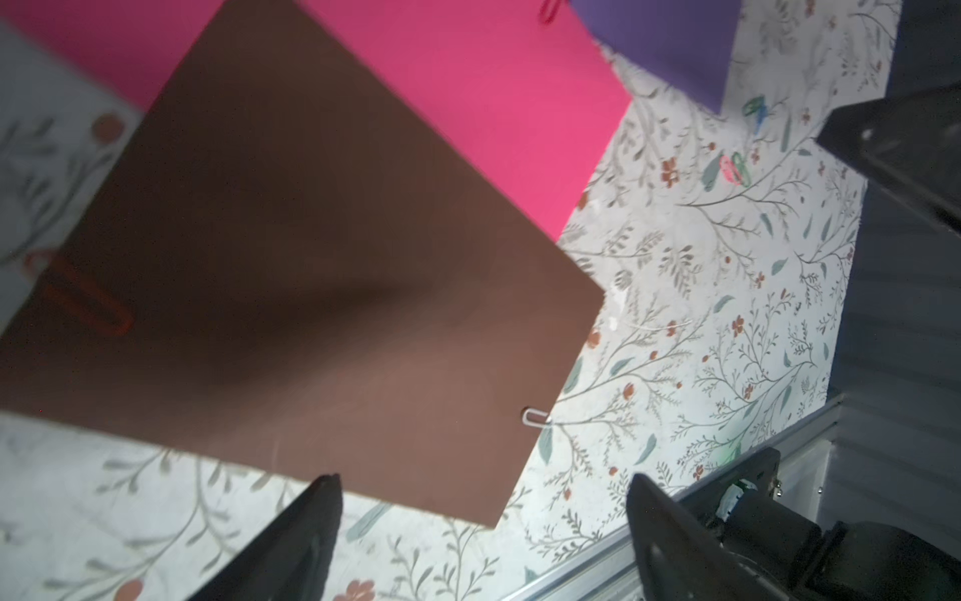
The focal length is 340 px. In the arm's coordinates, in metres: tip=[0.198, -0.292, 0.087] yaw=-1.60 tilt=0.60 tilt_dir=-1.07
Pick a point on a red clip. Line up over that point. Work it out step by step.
Red clip: at (101, 301)
Where the gripper would land: (400, 388)
Error right in the image ≈ -0.092 m
Error up in the image ≈ 0.048 m
Image right, in the arm's axes = (cos(yaw), sin(yaw)) = (cos(-1.60), sin(-1.60)) = (-0.029, -1.000)
Image up, in the arm's axes = (-sin(yaw), cos(yaw)) = (1.000, -0.029)
Move = error right × image right + error up × image up = -0.092 × (-0.029, -1.000) + 0.048 × (1.000, -0.029) = (0.051, 0.091) m
Target = tip + move = (0.198, -0.292) + (0.051, 0.091) = (0.249, -0.201) m
Distance to move = √(0.051² + 0.091²) = 0.104 m
Lined up already (within 0.02 m)? 0.104 ≥ 0.02, so no
